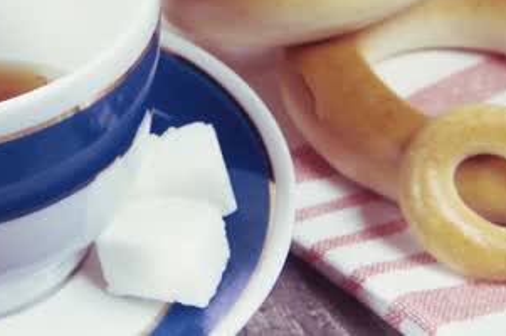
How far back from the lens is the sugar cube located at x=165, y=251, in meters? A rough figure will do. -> About 0.26 m from the camera.
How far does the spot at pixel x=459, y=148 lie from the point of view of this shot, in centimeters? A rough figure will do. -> The camera is 29 cm from the spot at pixel x=459, y=148.
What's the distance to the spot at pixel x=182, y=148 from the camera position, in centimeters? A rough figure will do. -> That's 28 cm.
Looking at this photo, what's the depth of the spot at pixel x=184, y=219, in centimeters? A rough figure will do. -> That's 27 cm.
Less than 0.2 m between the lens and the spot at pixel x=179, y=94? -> Nope
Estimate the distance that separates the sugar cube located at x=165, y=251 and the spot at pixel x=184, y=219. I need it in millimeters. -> That's roughly 10 mm.
